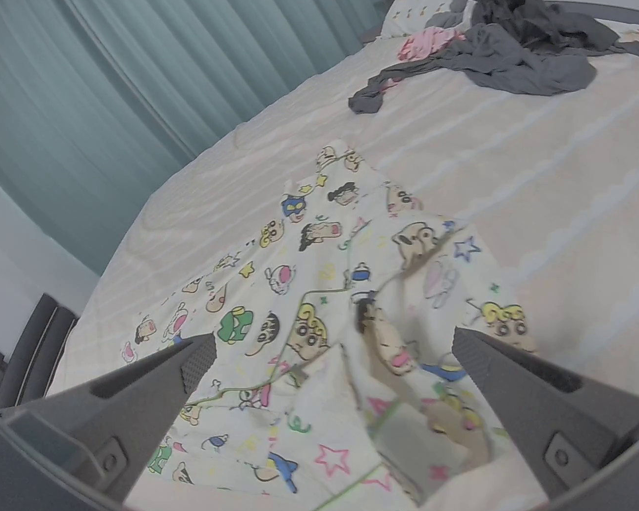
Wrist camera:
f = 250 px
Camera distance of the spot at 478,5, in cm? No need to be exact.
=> 33 centimetres
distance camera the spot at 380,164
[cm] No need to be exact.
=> 34 centimetres
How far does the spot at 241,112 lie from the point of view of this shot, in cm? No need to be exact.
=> 138 centimetres
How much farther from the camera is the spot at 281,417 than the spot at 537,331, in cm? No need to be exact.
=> 4 centimetres
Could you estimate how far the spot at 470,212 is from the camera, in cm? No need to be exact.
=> 22 centimetres
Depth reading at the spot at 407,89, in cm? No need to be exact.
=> 45 centimetres
